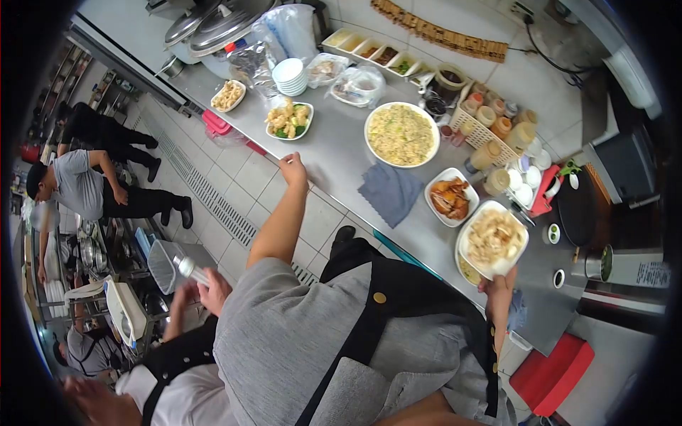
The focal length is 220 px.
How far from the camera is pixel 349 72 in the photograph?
649 millimetres

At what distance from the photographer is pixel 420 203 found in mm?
636

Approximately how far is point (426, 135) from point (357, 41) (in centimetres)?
48.5

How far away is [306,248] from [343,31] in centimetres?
130.0

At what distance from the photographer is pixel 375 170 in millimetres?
642

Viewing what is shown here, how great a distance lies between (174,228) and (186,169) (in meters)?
0.586

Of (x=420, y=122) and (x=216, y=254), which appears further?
(x=216, y=254)

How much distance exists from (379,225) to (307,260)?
3.060 ft

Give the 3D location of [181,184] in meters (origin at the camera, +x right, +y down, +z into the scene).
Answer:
(-1.582, -0.276, 1.666)

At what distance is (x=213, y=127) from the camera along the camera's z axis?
41.59 inches

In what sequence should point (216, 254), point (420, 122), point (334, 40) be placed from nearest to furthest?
point (420, 122) < point (334, 40) < point (216, 254)

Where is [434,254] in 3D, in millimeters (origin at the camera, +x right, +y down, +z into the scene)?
(282, 129, 643)

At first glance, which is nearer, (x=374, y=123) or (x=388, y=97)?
(x=374, y=123)

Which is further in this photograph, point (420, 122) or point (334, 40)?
point (334, 40)

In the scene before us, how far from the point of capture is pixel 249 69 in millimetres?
584

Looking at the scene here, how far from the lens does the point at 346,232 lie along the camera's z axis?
54.41 inches

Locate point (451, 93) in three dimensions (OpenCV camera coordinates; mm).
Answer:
(373, -423, 620)

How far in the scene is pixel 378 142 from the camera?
635 millimetres

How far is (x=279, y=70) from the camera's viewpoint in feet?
2.050

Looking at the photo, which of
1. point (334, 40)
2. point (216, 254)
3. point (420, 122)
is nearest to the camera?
point (420, 122)

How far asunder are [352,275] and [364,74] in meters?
0.660

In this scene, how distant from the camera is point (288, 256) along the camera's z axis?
0.441 metres

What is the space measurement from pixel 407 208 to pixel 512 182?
39.2 centimetres
